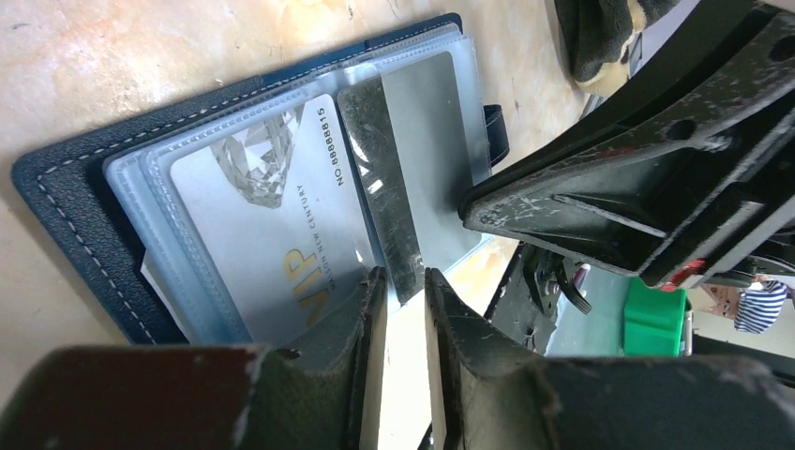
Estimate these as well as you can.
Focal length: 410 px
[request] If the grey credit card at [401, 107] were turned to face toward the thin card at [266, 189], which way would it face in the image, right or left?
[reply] left
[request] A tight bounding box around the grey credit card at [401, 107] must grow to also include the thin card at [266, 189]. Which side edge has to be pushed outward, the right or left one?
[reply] left
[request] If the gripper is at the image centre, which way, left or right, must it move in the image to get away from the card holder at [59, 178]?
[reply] right
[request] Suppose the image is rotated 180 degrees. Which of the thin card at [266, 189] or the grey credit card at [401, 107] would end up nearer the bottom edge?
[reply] the grey credit card
